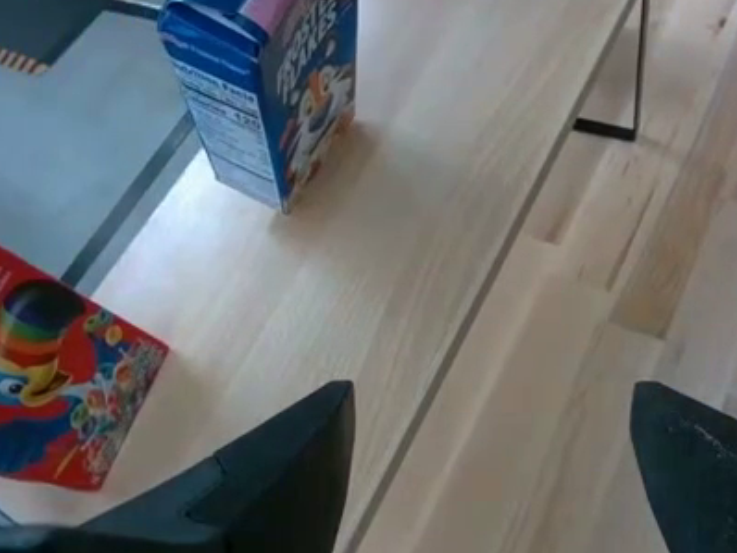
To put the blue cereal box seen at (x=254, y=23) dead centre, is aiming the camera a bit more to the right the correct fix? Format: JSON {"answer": "no"}
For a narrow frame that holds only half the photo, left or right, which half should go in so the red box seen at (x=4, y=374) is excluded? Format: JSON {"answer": "right"}
